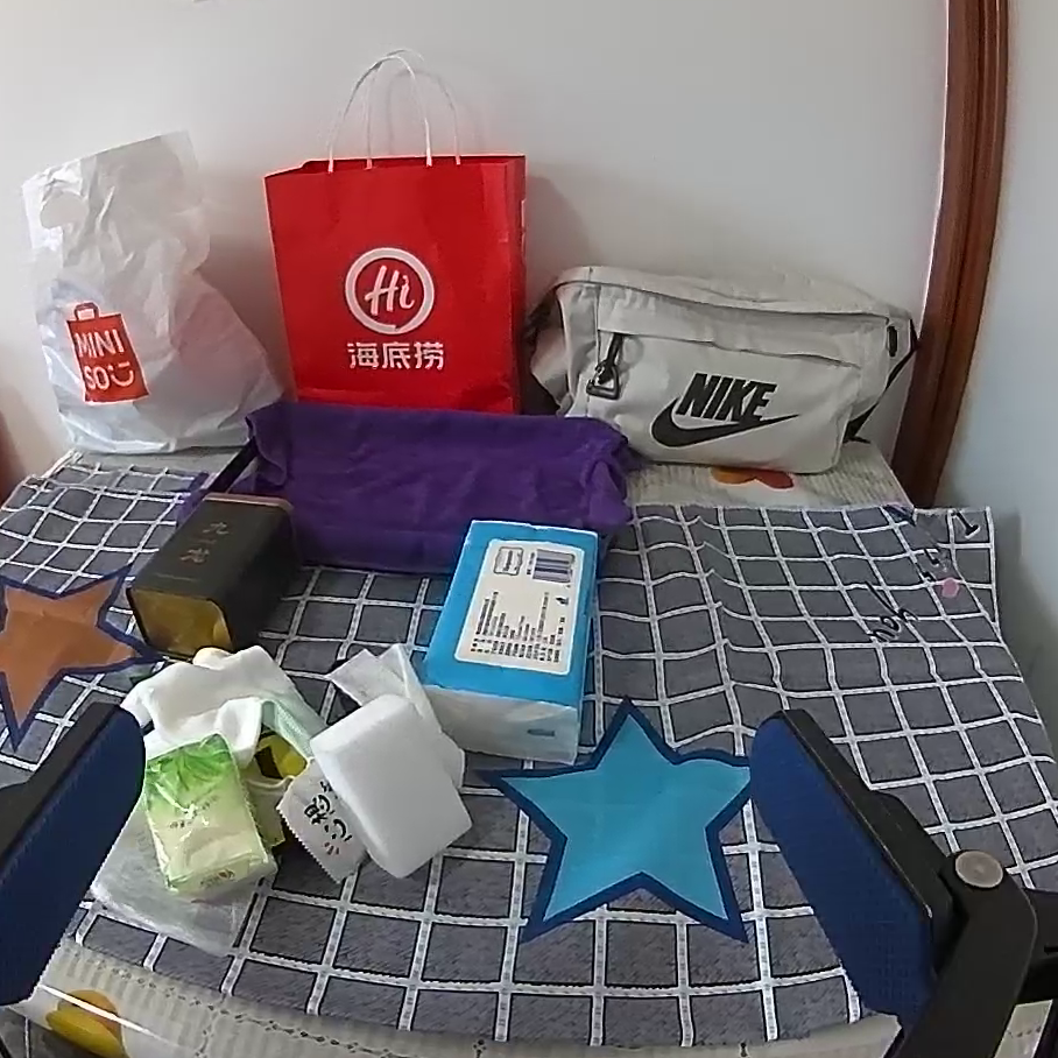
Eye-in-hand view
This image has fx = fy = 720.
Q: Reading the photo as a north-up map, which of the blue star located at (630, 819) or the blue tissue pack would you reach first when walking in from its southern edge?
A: the blue star
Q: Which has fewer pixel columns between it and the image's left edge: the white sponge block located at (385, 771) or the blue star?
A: the white sponge block
